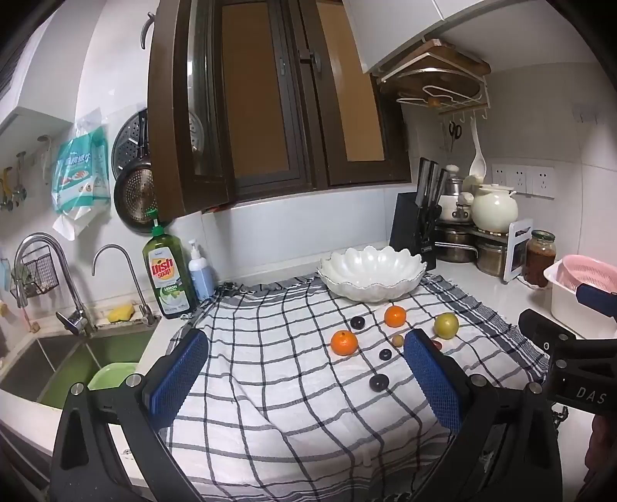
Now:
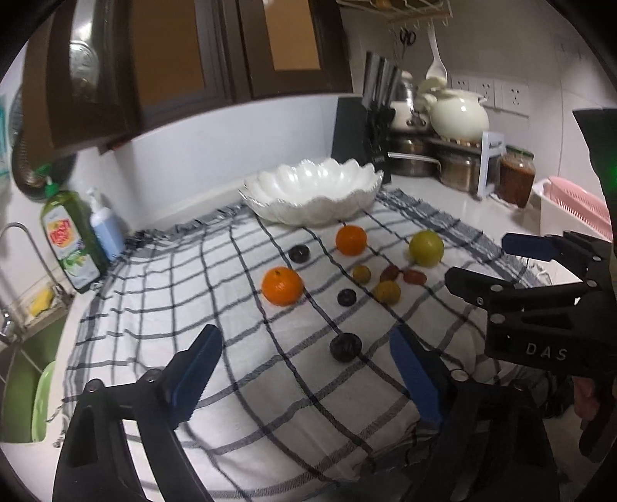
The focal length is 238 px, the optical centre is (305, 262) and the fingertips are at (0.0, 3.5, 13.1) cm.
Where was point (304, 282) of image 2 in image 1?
[359, 342]
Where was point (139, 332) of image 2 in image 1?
[232, 358]
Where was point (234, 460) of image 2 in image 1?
[297, 439]
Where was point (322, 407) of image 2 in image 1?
[358, 415]
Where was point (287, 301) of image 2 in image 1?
[346, 353]
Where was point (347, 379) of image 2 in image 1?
[377, 401]
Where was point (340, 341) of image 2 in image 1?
[375, 378]
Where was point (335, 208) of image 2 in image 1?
[387, 292]
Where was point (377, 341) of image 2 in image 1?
[399, 382]
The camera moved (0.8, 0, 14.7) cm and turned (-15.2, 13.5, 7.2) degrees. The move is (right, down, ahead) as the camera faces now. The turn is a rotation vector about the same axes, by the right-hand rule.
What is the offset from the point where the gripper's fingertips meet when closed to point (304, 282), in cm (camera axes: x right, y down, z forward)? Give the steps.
In image 1: (359, 342)
Lens distortion: too large to triangulate
Estimated depth ≈ 30.0 cm
Right of the camera = (x - centre x) * depth / focal length = (304 - 305) * 30.0 / 238 = -0.1 cm
Down from the camera = (y - centre y) * depth / focal length = (282 - 262) * 30.0 / 238 = 2.5 cm
Offset = (right, down, depth) - fingertips = (-0.1, 2.5, 30.0) - (0.0, 3.5, 13.1) = (-0.1, -1.0, 16.9) cm
Would closing now pinch that exact spot? no
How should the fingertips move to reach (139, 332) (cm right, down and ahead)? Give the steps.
In image 1: (232, 358)
Lens distortion: too large to triangulate
Estimated depth ≈ 25.5 cm
Right of the camera ≈ -22.6 cm
Down from the camera ≈ 9.5 cm
Offset = (right, down, depth) - fingertips = (-22.6, 9.5, 25.5) - (0.0, 3.5, 13.1) = (-22.6, 6.0, 12.4) cm
Would closing now pinch that exact spot? no
